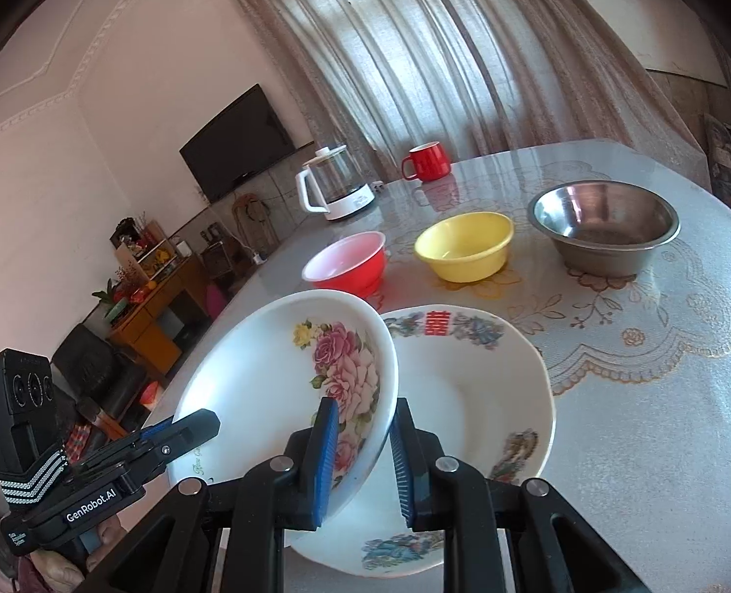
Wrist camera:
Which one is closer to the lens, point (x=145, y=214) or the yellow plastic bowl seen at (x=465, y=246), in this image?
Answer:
The yellow plastic bowl seen at (x=465, y=246).
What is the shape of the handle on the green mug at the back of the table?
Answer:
The mug is red; its handle is a curved loop.
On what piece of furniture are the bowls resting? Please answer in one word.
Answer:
Table
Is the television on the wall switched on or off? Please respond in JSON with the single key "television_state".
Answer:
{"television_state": "off"}
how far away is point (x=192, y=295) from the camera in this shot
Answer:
Approximately 8.7 ft.
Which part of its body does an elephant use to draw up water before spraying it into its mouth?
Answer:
An elephant uses its trunk to draw up water.
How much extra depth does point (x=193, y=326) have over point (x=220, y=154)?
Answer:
Approximately 2.6 ft.
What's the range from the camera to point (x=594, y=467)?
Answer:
Approximately 0.4 ft.
